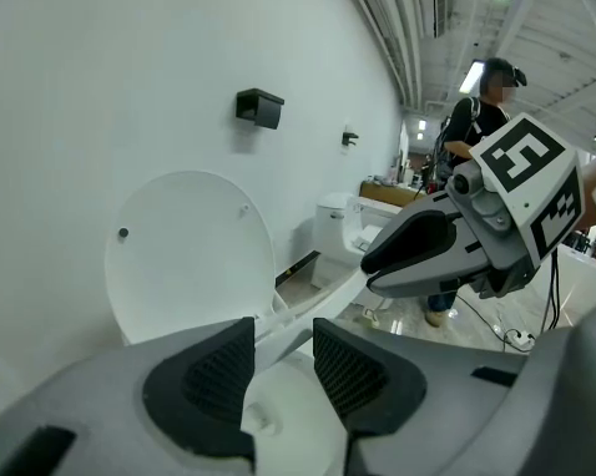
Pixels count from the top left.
From the camera, how far is the surface at (228, 187)? Round it.
=> Around 38 centimeters
How distant is the surface at (157, 315) from the surface at (139, 95)? Round it.
=> Around 58 centimeters
At what distance from the camera does the surface at (336, 214) appear? Round it.
=> Around 106 centimeters
camera to the surface at (409, 274) longer than camera to the surface at (338, 332)? Reply YES or NO.
=> YES
